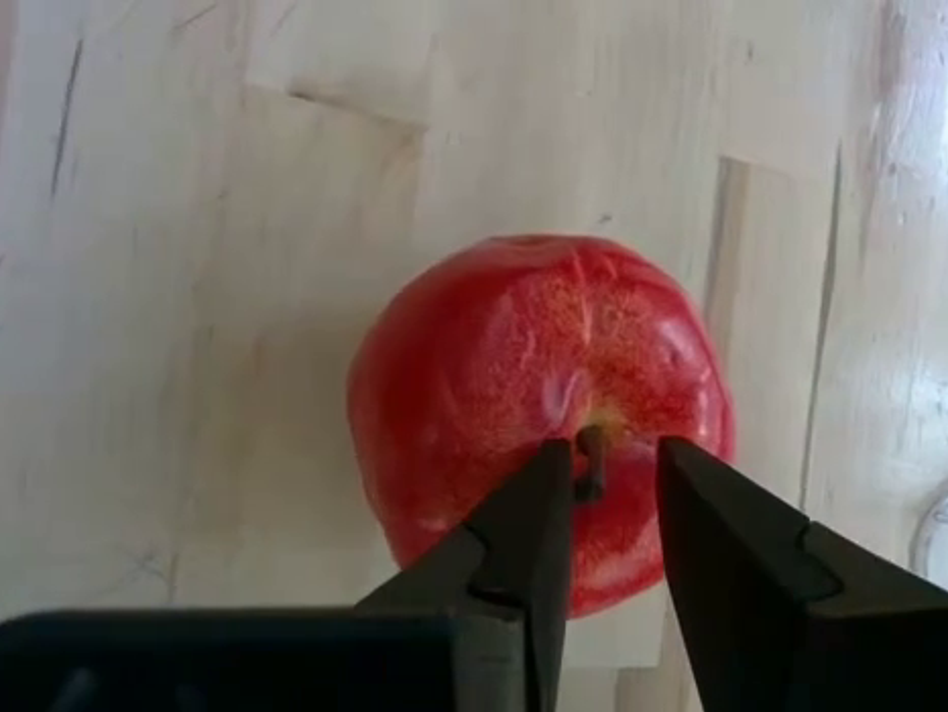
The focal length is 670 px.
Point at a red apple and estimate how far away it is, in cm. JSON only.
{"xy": [527, 416], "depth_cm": 10.9}
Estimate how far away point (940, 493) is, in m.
0.23
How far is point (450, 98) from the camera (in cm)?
17.5
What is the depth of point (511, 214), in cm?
18.1
